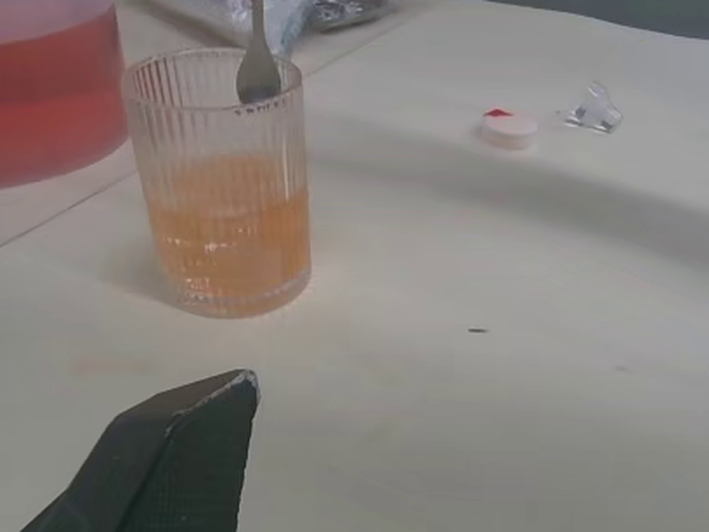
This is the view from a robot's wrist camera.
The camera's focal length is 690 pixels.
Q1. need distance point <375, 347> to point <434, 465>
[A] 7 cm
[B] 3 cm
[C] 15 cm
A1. [A] 7 cm

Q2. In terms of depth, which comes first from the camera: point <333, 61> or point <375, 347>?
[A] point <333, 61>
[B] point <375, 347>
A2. [B] point <375, 347>

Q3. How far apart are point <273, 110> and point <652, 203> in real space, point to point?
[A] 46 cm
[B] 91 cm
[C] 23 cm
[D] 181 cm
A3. [C] 23 cm

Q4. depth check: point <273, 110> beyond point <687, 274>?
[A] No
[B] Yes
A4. [A] No

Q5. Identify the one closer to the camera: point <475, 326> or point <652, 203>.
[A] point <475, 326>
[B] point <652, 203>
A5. [A] point <475, 326>

